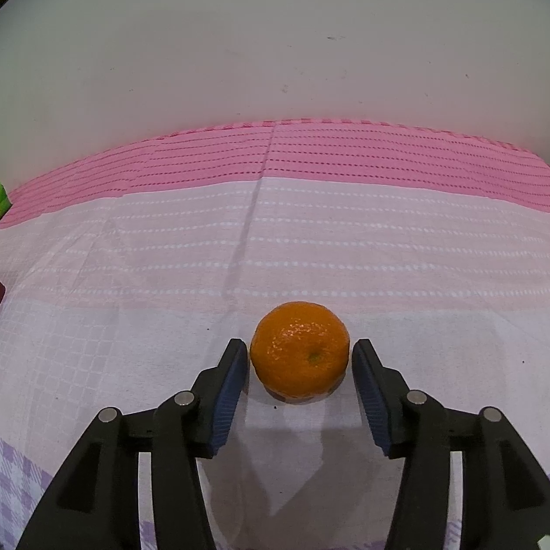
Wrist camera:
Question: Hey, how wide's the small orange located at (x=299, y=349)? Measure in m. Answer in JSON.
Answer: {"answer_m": 0.040}

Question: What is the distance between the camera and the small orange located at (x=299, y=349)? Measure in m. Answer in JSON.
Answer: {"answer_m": 0.100}

